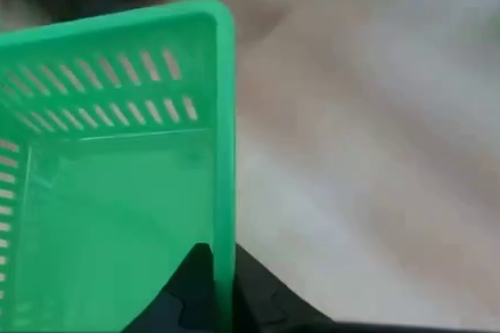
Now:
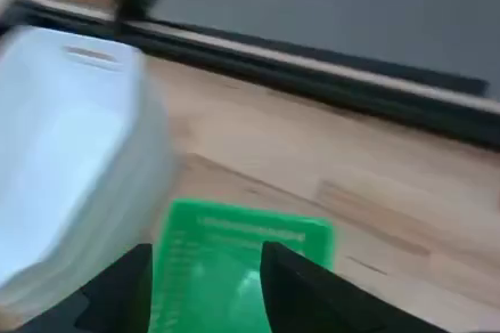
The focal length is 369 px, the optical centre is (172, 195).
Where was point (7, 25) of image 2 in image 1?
out of view
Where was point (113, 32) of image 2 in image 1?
out of view
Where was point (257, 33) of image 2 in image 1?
out of view
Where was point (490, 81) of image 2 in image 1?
out of view
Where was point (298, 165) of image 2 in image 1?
out of view
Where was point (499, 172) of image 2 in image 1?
out of view
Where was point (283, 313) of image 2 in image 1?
on the gripper
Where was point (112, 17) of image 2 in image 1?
out of view
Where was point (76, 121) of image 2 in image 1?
out of view
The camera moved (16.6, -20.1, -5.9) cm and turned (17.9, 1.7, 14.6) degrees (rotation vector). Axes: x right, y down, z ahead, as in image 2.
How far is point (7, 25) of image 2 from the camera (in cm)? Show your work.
Match in image 1: out of view, so can't triangulate
Depth by eye ~ 56.5 cm
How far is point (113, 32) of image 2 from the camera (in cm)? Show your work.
Match in image 1: out of view, so can't triangulate
Depth by eye ~ 45.8 cm
